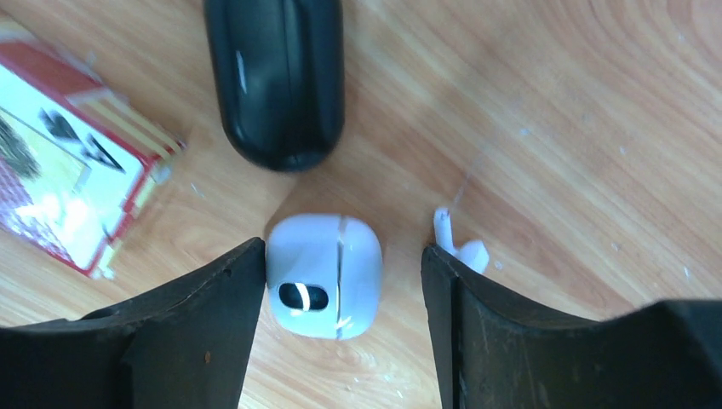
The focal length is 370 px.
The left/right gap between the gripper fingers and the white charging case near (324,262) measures 0.6cm left.
